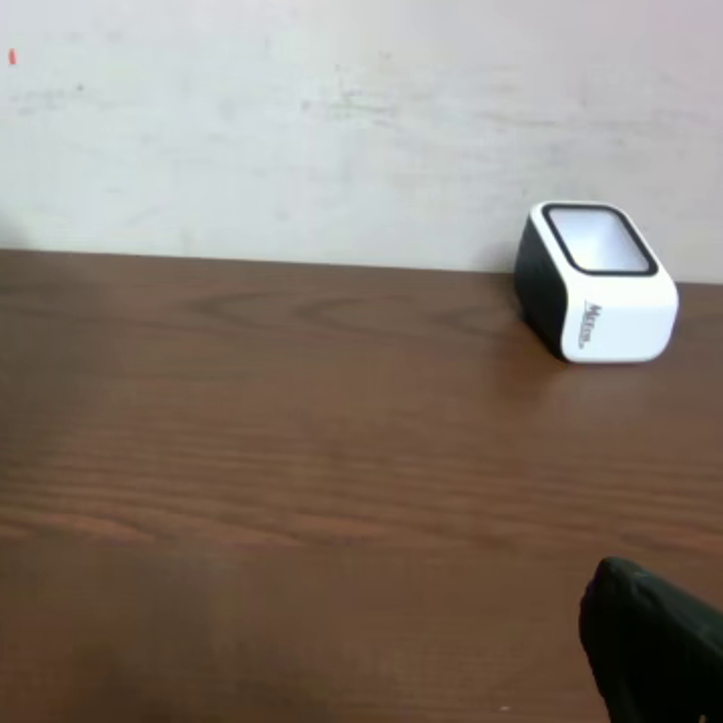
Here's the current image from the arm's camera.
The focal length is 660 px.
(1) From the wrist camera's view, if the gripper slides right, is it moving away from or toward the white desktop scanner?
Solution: toward
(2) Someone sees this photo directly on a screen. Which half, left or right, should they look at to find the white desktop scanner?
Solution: right
